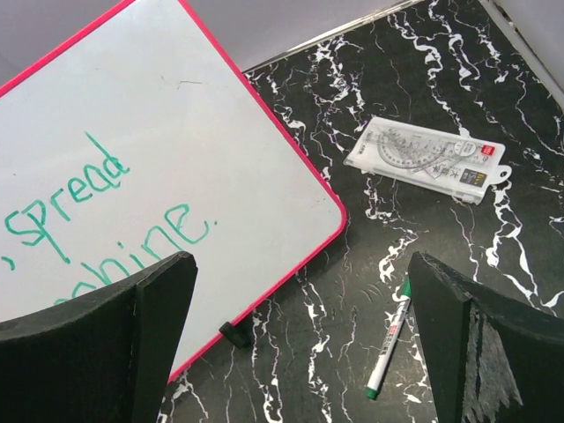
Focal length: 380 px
I want to know how far the white marker at (396, 323) is from the camera. Measure in centimetres. -> Around 37 cm.
Is the white marker at (396, 323) to the gripper's left or to its right? -> Right!
